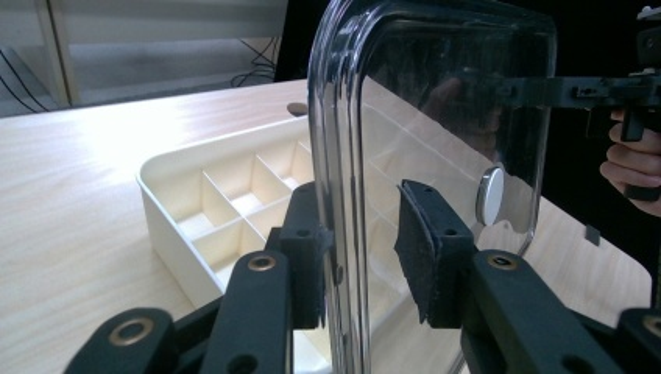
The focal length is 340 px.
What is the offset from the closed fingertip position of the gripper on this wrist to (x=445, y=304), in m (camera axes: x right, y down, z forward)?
(0.016, 0.019, -0.037)

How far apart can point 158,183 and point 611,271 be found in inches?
22.58

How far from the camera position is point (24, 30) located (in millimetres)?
1090

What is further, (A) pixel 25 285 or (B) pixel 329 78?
(A) pixel 25 285

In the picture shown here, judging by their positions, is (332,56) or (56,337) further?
(56,337)

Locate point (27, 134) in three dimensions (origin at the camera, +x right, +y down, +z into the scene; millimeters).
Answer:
(-299, -52, 331)

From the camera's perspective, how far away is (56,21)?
1138 millimetres

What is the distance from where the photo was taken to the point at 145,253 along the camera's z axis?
0.913ft

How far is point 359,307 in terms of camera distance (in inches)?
3.44

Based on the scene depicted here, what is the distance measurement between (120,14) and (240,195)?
1.33m

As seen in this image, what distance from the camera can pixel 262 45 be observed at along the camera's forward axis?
211.5 centimetres

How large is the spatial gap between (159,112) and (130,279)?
0.778 ft

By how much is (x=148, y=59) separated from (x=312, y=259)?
1.99 m

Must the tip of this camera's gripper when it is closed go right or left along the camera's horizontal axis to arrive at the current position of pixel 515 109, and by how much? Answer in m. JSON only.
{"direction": "right", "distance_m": 0.151}

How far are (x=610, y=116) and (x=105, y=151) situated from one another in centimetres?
48.7

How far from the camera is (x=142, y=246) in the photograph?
0.922 ft

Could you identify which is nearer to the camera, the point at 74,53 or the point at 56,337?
the point at 56,337

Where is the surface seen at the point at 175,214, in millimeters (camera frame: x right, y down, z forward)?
(-137, 24, 298)

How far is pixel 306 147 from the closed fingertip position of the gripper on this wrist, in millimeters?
266

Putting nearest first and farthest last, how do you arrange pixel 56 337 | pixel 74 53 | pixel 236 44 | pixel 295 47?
1. pixel 56 337
2. pixel 295 47
3. pixel 74 53
4. pixel 236 44

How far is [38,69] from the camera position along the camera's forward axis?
4.275ft

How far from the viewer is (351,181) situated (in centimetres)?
8.3

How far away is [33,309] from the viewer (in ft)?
0.74

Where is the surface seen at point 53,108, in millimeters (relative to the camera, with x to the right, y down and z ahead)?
(-1041, -297, 1260)

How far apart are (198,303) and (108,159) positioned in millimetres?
197

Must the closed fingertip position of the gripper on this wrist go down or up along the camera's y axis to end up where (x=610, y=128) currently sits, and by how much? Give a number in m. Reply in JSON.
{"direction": "up", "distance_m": 0.062}

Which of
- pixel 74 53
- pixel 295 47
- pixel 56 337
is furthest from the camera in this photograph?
pixel 74 53
